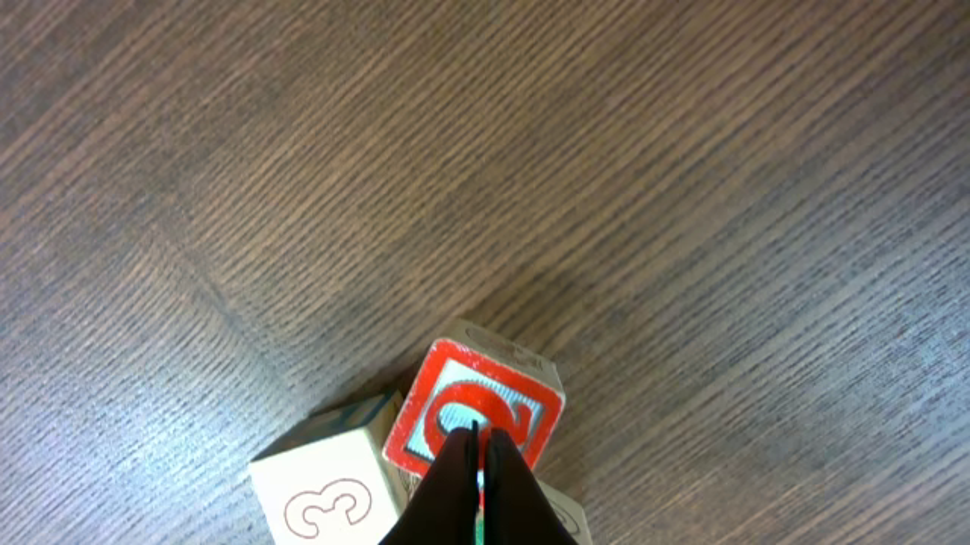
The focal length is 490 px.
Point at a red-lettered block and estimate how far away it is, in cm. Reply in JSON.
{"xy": [487, 383], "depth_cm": 9.6}
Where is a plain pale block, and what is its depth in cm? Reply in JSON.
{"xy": [331, 492], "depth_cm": 10.4}
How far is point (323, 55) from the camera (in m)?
0.13
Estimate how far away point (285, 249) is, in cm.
13.3
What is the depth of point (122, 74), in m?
0.13
